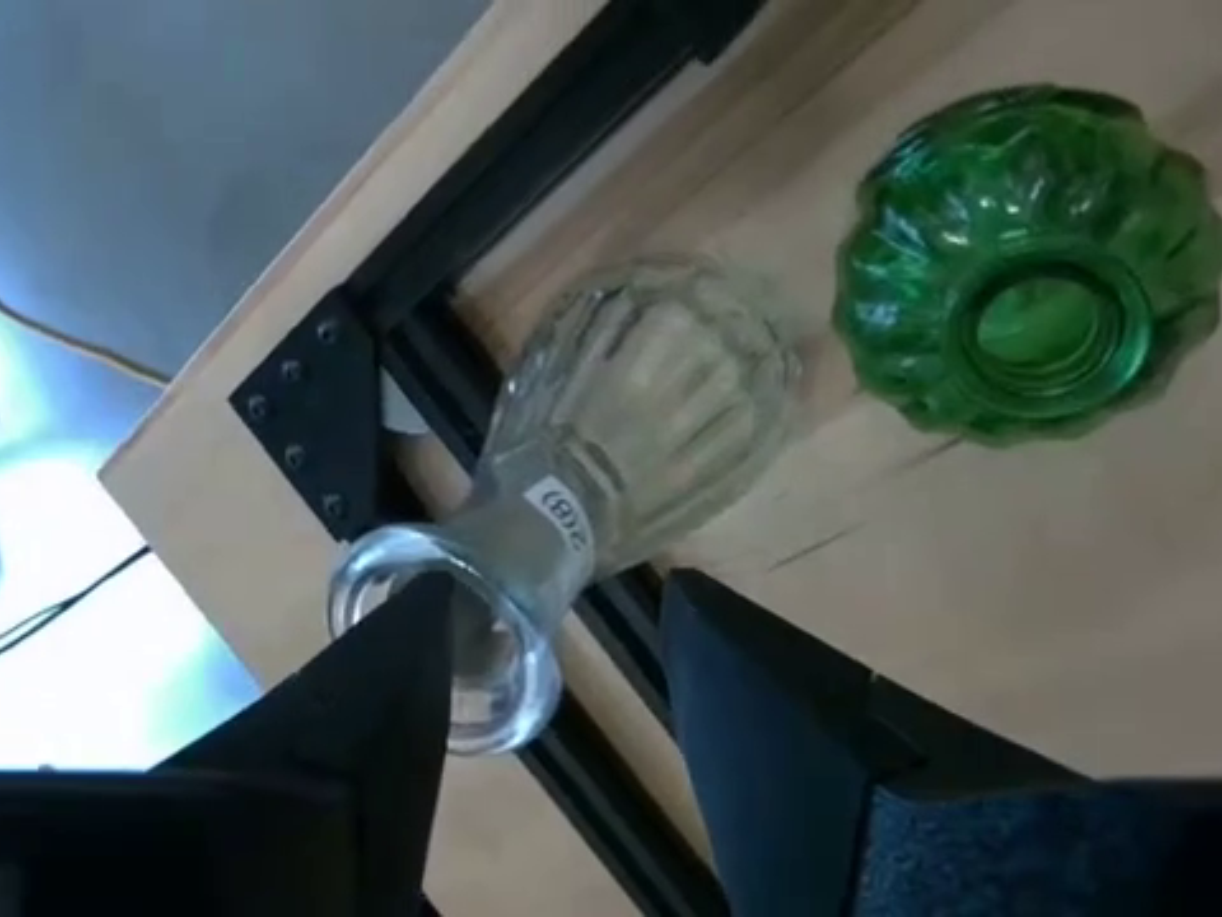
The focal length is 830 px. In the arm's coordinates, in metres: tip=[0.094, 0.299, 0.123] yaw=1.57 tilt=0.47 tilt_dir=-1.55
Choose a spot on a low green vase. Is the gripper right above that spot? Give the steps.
Low green vase: pixel (1024, 255)
Going straight down, the gripper lands at: (721, 423)
Offset right in the image ≈ 0.050 m
Offset up in the image ≈ 0.041 m
Image right, in the arm's axes = (cos(yaw), sin(yaw)) = (cos(1.57), sin(1.57)) = (0.001, 1.000)
Image up, in the arm's axes = (-sin(yaw), cos(yaw)) = (-1.000, 0.001)
Move = offset right × image right + offset up × image up = 0.050 × (0.001, 1.000) + 0.041 × (-1.000, 0.001) = (-0.041, 0.050) m
Goal = tip + move = (0.094, 0.299) + (-0.041, 0.050) = (0.053, 0.349) m
Length of the move = √((-0.041)² + 0.050²) = 0.065 m
Lined up (within 0.02 m)? 0.065 ≥ 0.02, so no
